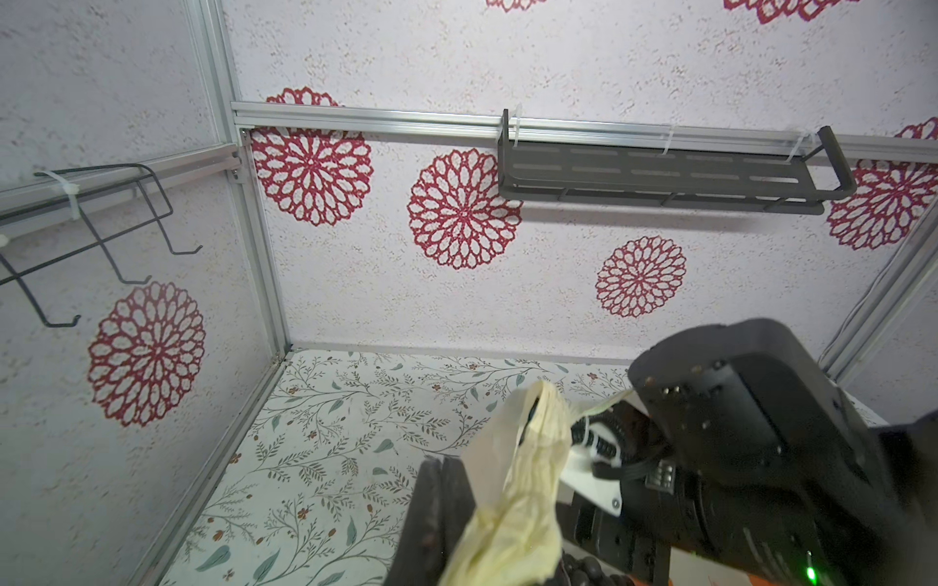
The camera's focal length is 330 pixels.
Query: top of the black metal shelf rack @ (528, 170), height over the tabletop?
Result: Its top is 38.2 centimeters up.
